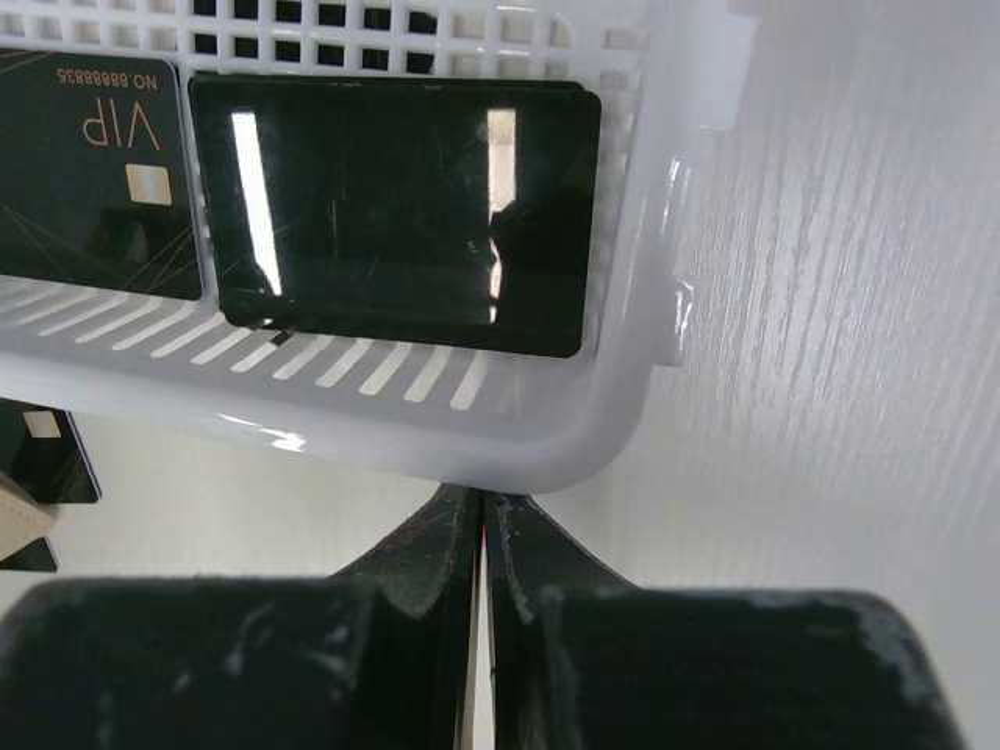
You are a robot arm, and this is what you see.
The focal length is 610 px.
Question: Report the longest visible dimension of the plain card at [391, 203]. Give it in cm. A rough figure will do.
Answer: 9 centimetres

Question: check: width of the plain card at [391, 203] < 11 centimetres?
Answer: yes

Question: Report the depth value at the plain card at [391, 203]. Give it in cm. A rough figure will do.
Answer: 13 centimetres

